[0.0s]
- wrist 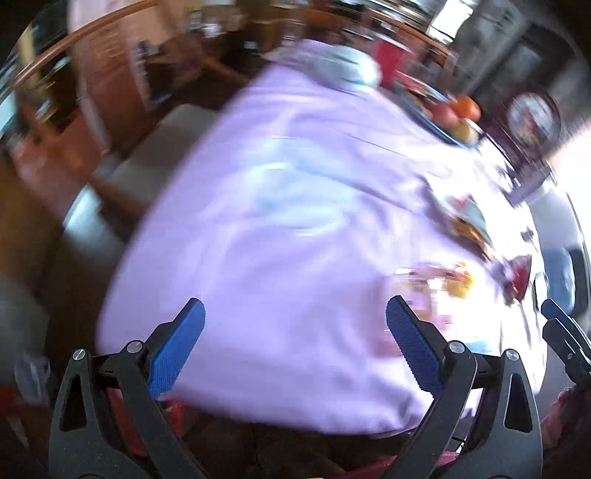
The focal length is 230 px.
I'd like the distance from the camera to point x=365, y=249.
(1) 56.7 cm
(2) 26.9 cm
(2)
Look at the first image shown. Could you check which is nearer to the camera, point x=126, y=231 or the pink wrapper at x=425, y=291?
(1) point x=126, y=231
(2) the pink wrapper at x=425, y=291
(2)
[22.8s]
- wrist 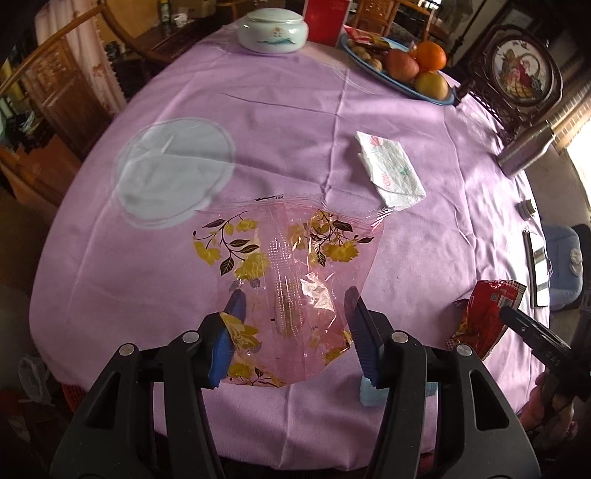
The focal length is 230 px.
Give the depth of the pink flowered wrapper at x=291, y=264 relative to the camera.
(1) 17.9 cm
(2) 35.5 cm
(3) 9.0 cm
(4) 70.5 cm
(3)
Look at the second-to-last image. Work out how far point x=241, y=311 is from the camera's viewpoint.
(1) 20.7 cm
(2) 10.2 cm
(1)
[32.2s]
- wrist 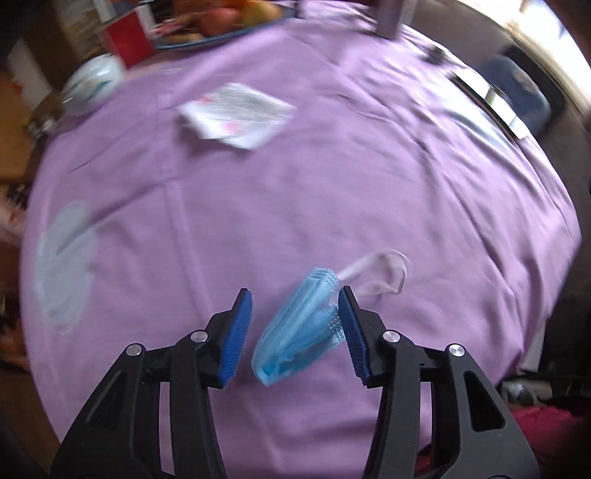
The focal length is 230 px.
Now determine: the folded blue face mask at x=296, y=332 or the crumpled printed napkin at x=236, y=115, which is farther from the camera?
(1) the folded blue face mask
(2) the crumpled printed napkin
(2)
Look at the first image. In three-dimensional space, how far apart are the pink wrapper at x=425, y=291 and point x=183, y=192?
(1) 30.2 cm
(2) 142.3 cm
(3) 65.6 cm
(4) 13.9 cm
(1)
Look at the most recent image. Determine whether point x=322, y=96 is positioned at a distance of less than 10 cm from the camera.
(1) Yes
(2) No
(2)
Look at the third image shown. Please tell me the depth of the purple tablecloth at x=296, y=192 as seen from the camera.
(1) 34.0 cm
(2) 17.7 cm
(2)
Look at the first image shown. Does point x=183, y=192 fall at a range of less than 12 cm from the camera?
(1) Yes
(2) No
(2)
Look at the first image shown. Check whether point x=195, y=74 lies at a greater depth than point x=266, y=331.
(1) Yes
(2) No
(1)
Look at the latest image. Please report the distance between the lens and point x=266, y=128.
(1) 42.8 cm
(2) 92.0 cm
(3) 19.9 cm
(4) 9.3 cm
(3)
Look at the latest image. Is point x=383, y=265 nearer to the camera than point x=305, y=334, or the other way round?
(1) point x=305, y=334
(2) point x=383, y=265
(1)
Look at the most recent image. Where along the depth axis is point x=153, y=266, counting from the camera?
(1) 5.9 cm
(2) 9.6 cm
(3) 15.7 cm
(3)
